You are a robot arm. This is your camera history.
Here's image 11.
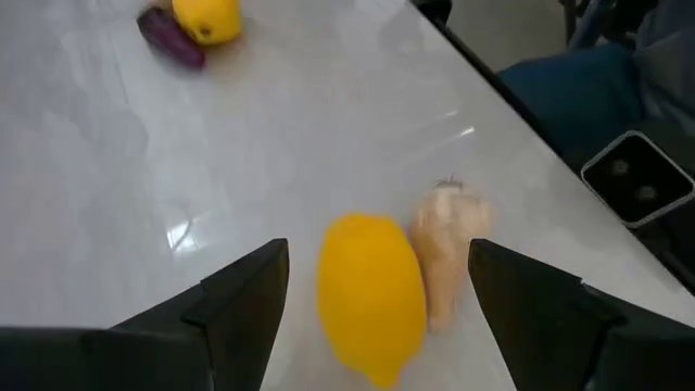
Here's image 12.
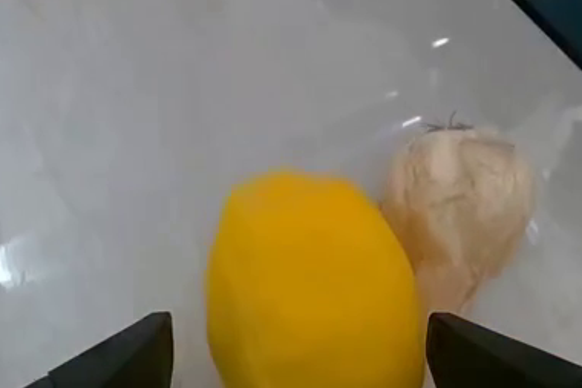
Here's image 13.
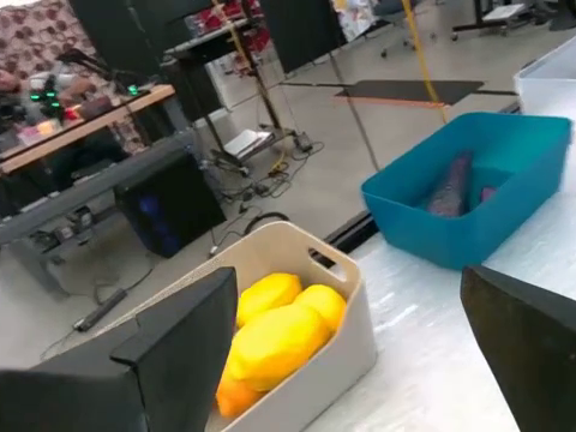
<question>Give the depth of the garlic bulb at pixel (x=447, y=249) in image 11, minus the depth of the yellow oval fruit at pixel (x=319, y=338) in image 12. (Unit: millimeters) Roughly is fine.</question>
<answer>64 millimetres</answer>
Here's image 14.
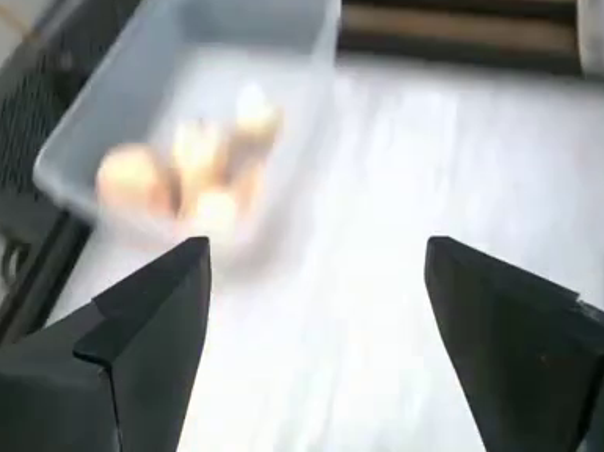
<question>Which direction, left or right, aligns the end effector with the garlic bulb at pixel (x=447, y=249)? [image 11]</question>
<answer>Right</answer>
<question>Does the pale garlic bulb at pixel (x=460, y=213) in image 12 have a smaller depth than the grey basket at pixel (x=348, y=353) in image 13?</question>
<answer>Yep</answer>
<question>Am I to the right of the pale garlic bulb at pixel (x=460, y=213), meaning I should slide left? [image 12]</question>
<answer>Nope</answer>
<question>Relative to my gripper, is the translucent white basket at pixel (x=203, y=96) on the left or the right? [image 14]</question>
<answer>Left</answer>
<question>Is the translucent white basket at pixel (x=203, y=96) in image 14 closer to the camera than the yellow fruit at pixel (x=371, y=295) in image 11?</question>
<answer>Nope</answer>
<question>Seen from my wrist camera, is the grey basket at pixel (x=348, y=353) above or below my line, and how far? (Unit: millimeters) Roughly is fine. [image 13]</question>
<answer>Down: 124 millimetres</answer>
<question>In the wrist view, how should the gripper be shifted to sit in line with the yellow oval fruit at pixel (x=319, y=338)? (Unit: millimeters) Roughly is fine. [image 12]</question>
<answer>Right: 0 millimetres and up: 13 millimetres</answer>
